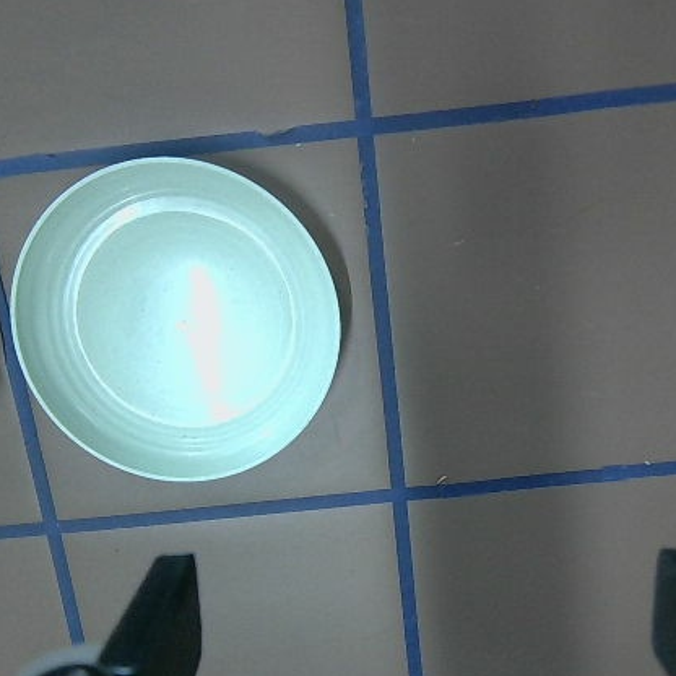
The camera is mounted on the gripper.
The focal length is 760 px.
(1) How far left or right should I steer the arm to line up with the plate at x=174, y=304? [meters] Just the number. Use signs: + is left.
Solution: 0.140
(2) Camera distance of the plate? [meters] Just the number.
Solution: 0.471
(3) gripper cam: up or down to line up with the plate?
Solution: up
